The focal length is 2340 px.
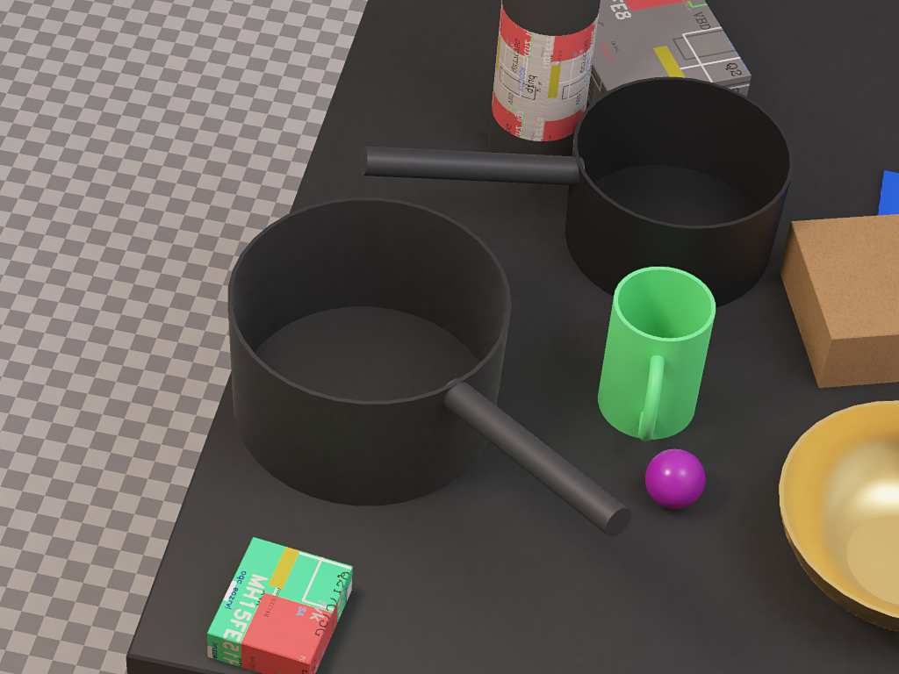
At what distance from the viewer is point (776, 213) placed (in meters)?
1.782

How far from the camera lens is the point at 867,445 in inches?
66.37

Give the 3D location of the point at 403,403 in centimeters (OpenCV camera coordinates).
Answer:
(-3.1, 4.5, 158.2)

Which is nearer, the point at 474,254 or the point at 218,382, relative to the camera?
the point at 474,254

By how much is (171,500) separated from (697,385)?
99.4cm

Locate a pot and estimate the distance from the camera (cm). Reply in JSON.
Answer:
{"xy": [652, 174], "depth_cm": 190.8}

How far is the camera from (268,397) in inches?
63.59

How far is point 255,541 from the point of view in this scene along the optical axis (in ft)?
5.256

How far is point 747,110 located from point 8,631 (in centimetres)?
103.1

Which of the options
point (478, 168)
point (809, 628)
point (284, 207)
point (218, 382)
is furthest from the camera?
point (284, 207)

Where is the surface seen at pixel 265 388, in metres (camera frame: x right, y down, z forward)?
(-0.127, 0.035, 1.610)

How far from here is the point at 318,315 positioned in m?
1.781

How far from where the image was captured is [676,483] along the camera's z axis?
165.0 centimetres

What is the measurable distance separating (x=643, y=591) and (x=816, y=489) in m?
0.148

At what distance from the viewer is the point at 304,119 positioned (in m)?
2.985

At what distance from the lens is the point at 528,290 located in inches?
71.54

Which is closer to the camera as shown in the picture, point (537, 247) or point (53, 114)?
point (537, 247)

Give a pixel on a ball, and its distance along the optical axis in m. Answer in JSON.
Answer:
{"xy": [675, 478], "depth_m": 1.650}

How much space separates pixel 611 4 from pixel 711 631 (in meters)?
0.621
